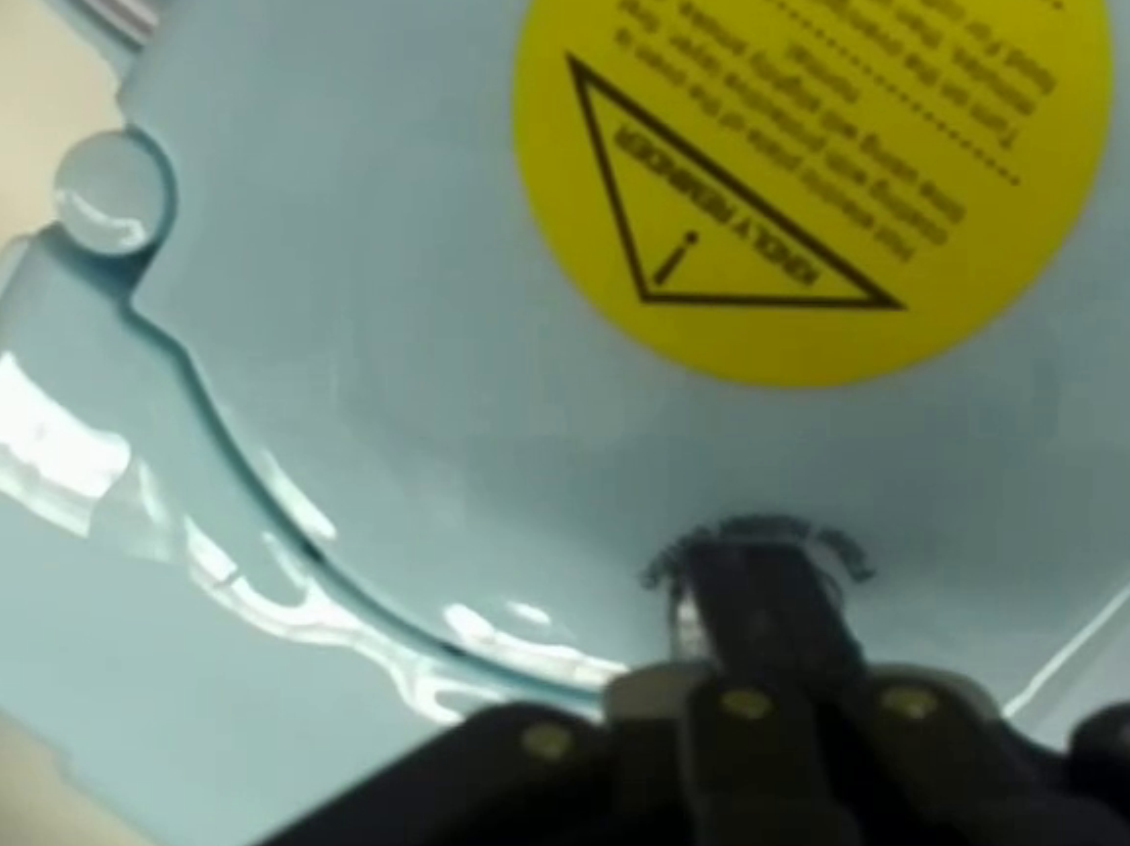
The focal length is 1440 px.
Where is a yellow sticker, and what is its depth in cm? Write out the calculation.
Pixel: (815, 85)
Opposite edges: (514, 87), (1111, 87)
Size in the image = 1111 - 514 = 597 px
Physical size ≈ 6.5 cm
Distance = focal length * physical size / size in the image = 1440 * 6.5 / 597 = 15.7 cm
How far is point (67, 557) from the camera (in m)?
0.189
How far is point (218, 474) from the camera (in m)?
0.182
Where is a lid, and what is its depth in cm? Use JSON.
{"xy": [819, 439], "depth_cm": 17.0}
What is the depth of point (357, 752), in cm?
19.1
